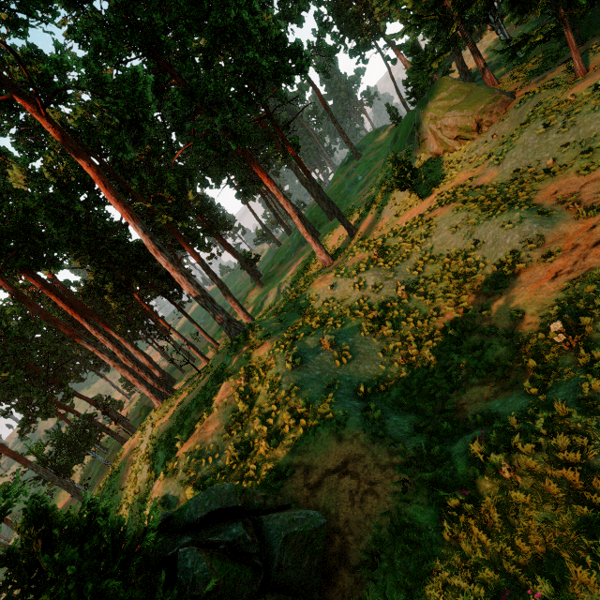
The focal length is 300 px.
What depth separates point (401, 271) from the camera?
1444 centimetres

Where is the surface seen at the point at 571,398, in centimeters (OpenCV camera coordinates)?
(519, 189, 574)

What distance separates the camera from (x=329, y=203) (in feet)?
83.0

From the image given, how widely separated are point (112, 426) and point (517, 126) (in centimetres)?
8347

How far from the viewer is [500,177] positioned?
1417 cm

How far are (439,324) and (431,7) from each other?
2309cm

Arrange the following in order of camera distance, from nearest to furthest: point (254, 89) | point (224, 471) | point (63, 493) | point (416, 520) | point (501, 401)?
1. point (416, 520)
2. point (501, 401)
3. point (224, 471)
4. point (254, 89)
5. point (63, 493)

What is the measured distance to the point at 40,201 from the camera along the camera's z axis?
20594 millimetres

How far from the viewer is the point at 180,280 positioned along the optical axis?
50.1 ft

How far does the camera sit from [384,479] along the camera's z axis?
275 inches

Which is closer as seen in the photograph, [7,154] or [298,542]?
[298,542]

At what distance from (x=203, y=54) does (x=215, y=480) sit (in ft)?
85.2

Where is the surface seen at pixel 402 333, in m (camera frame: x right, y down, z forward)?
(4.13, 1.34, 12.06)

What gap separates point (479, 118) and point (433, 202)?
219 inches

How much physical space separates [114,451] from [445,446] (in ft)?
213

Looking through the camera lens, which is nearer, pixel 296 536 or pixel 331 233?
pixel 296 536

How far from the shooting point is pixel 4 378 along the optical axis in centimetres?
3381

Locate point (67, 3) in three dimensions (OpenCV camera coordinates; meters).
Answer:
(-14.58, -18.58, 18.78)

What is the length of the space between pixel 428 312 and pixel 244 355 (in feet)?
27.4

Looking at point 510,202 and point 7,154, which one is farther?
point 7,154

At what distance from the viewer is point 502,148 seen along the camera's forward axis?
1470cm

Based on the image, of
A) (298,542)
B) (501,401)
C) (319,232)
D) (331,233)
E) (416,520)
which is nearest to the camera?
(298,542)

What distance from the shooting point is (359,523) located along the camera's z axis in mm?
6566
